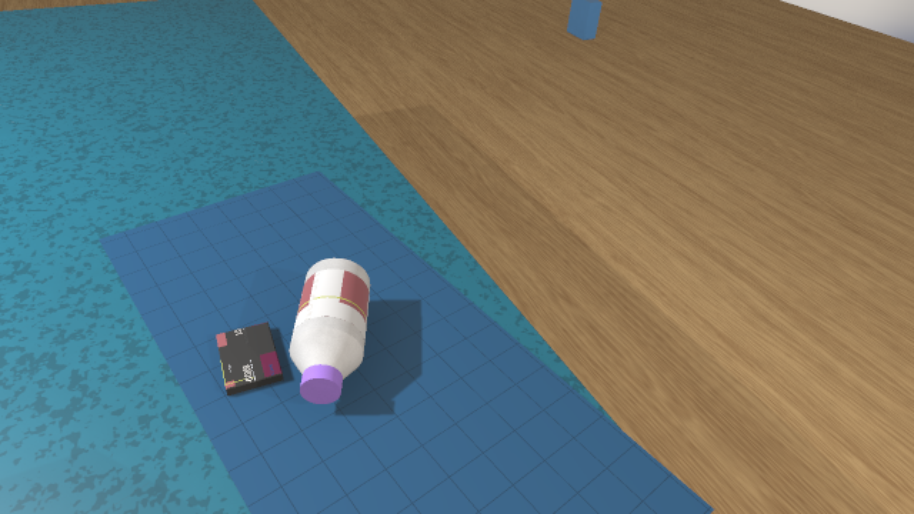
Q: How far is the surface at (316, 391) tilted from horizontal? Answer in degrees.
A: 90
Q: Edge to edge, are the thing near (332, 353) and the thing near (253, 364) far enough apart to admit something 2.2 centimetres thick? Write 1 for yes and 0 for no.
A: 0
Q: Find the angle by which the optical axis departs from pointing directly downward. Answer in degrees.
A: 52
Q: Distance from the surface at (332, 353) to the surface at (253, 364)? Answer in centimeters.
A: 8.0
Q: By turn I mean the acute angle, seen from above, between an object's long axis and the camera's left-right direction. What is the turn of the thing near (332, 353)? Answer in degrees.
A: 87
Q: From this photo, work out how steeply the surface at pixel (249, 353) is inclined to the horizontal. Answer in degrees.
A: 0
